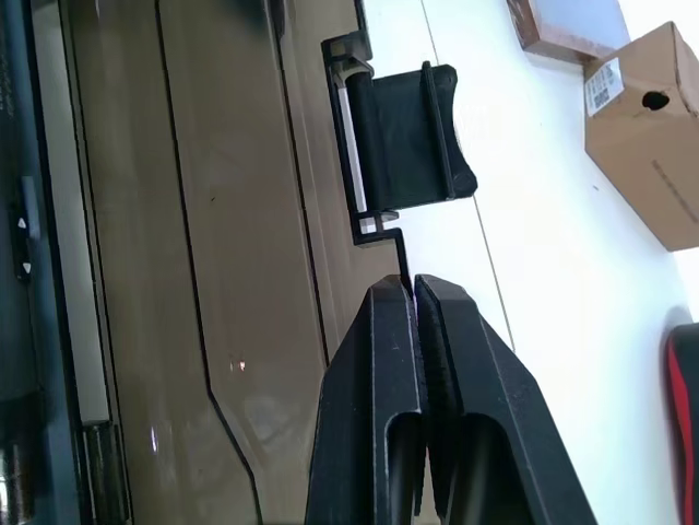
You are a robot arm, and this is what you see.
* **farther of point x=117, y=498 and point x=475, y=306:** point x=117, y=498
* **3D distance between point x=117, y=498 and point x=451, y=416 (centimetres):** 10.2
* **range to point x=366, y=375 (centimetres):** 6.4
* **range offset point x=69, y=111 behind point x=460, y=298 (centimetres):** 4.3
